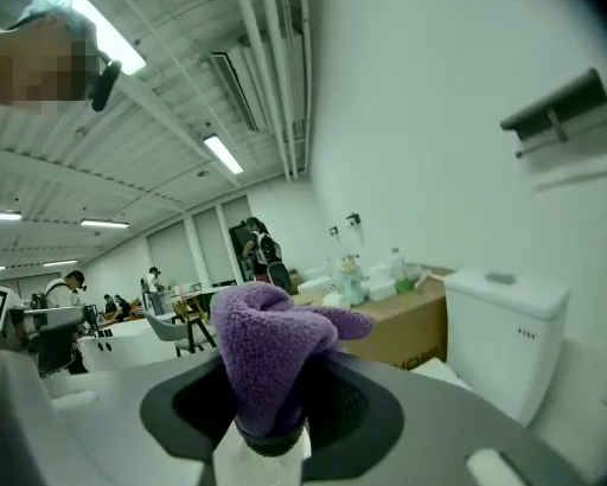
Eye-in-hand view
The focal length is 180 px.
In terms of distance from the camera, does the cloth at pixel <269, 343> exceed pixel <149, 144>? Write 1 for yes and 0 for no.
0
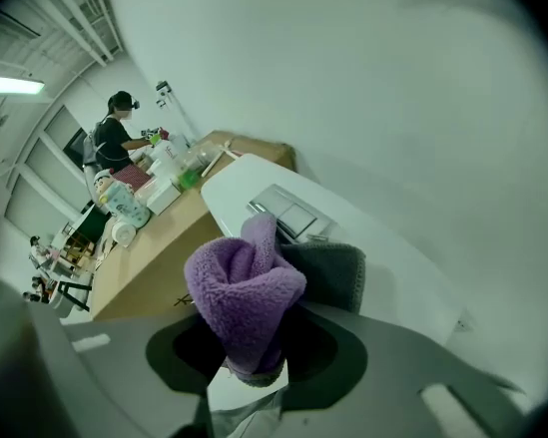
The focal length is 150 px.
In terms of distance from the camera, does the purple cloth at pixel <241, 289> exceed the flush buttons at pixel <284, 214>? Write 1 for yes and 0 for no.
0
